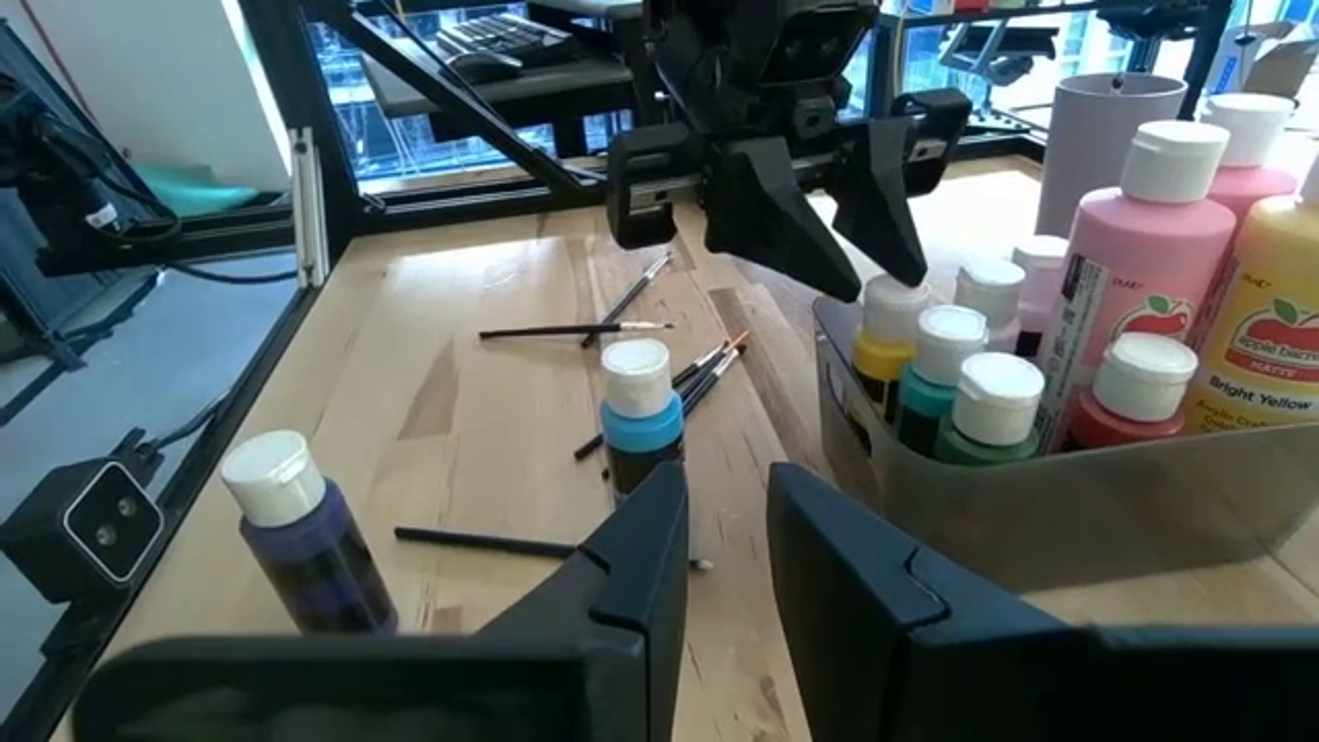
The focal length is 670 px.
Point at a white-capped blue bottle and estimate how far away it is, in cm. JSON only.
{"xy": [644, 402], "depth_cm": 25.9}
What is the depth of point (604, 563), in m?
0.069
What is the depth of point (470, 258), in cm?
60.1
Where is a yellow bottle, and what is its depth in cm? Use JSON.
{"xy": [1258, 380], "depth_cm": 24.5}
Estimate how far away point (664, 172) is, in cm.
29.2
